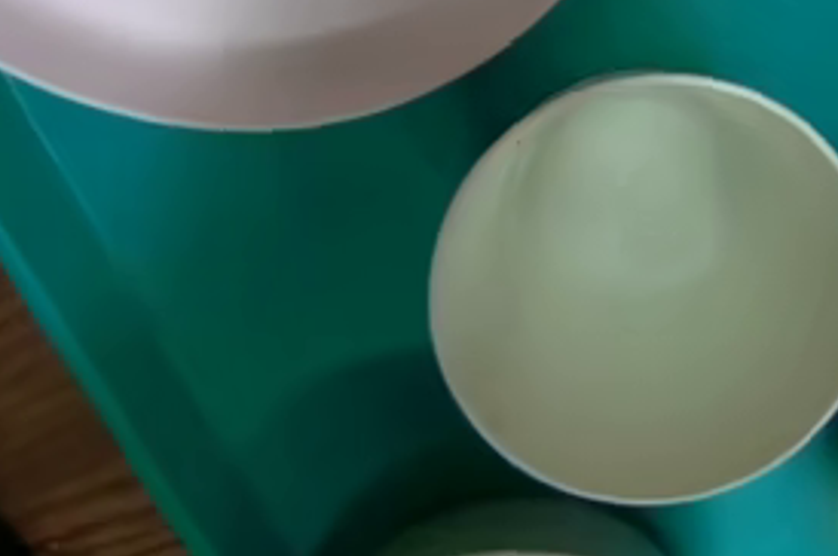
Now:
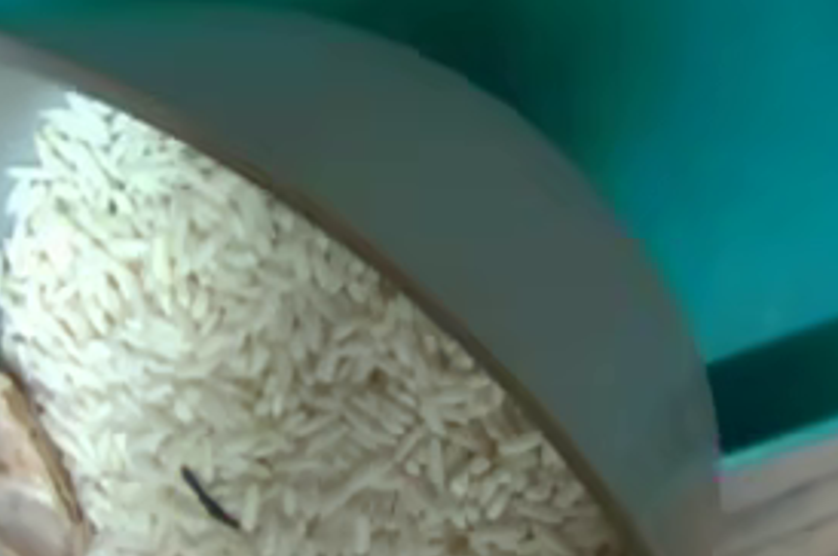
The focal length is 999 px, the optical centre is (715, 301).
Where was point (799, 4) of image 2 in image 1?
[780, 533]
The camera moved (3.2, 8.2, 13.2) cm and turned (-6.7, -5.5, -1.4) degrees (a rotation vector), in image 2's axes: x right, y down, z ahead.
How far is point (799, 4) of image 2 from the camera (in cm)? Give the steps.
In image 1: (780, 533)
Lens distortion: small
Corrected for the turn = (780, 533) rotated by (6.7, 5.5, 1.4) degrees = (871, 417)
Disparity in y = 417 − 4 = 413 px
Pixels from centre = 417 − 301 = 116 px
Depth = (focal length × move down − pixels from centre × move ahead) / disparity = (999 × 8.2 − 116 × 13.2) / 413 = (8191.8 − 1531.2) / 413 = 6660.6 / 413 = 16.1 cm
